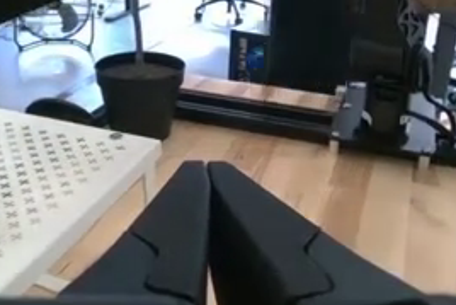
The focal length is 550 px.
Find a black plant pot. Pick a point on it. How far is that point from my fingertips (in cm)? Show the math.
Where the fingertips would meet: at (209, 190), depth ≈ 11.0 cm
Black plant pot: at (142, 87), depth ≈ 72.5 cm
Forward = object depth - fingertip depth = 72.5 - 11.0 = 61.5 cm
Right of the fingertips ≈ -3.1 cm
Down from the fingertips ≈ -2.7 cm
Distance = √(forward² + right² + down²) = √(61.5² + (-3.1)² + (-2.7)²) = 61.6 cm
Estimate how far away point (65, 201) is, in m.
0.326
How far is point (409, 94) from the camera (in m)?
0.713
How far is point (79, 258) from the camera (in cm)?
54.3
